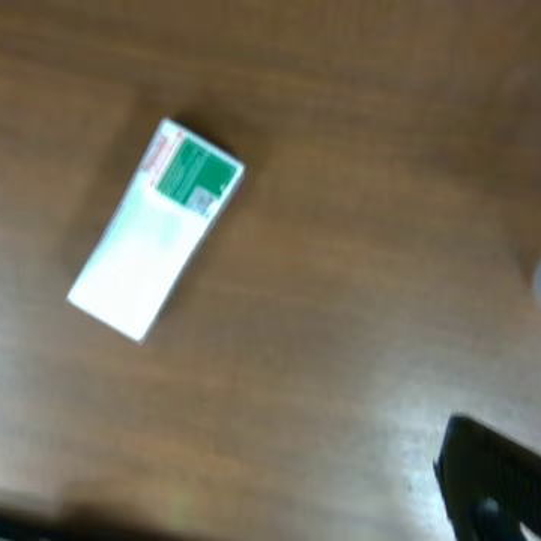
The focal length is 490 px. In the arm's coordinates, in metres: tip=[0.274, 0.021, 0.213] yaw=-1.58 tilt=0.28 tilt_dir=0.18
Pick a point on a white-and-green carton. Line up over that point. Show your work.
White-and-green carton: pixel (158, 227)
Spot straight below the gripper: (226, 261)
Error right in the picture ~ -0.039 m
Error up in the picture ~ 0.025 m
Picture right, in the arm's axes = (cos(yaw), sin(yaw)) = (cos(-1.58), sin(-1.58)) = (-0.009, -1.000)
Picture up, in the arm's axes = (-sin(yaw), cos(yaw)) = (1.000, -0.009)
Move = error right * picture right + error up * picture up = -0.039 * (-0.009, -1.000) + 0.025 * (1.000, -0.009) = (0.025, 0.039) m
Goal = tip + move = (0.274, 0.021) + (0.025, 0.039) = (0.299, 0.060) m
Distance to move = sqrt(0.025**2 + 0.039**2) = 0.046 m
Lined up before the move (within 0.02 m)? 0.046 >= 0.02, so no
